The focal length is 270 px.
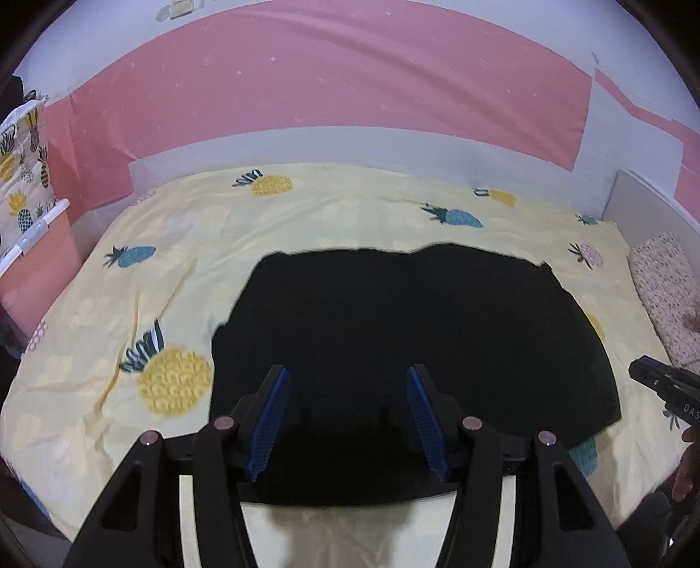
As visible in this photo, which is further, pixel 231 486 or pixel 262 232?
pixel 262 232

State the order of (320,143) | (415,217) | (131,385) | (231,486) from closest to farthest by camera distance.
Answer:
(231,486) < (131,385) < (415,217) < (320,143)

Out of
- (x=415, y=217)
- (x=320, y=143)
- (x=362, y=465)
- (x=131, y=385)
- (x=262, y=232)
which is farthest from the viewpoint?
(x=320, y=143)

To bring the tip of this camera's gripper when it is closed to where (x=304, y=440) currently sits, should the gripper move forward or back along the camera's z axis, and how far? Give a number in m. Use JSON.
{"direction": "forward", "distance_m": 0.084}

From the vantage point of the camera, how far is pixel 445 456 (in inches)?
2.69

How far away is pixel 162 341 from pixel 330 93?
0.756m

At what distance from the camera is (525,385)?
25.4 centimetres

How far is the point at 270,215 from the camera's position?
58.2 cm

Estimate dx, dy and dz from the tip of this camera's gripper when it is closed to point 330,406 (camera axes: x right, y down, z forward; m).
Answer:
(-0.015, 0.066, 0.112)

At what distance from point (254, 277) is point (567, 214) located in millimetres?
1153

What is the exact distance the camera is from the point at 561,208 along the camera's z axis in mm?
812

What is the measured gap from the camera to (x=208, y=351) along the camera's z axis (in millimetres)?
311

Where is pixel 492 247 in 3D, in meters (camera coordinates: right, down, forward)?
(0.340, -0.126, 0.558)

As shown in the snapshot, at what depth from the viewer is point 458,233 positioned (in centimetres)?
58.8

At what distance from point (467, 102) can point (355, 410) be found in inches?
35.69

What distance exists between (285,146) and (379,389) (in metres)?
0.759

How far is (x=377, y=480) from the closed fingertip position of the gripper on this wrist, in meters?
0.138

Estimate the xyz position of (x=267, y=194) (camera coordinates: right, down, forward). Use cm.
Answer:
(-20.7, -27.9, 65.0)

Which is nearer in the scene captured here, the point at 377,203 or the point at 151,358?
the point at 151,358

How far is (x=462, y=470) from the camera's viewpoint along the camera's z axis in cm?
6.4

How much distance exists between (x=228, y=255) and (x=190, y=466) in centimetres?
46.3

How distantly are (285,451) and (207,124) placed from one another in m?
0.895

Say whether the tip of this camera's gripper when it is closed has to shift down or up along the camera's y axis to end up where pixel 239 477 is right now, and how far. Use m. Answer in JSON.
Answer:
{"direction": "down", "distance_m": 0.018}

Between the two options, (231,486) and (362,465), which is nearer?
(231,486)

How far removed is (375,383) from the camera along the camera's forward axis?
0.871 ft

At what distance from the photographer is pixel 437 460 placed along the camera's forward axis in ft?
0.237

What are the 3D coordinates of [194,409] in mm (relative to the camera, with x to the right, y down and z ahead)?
(-171, 122, 251)
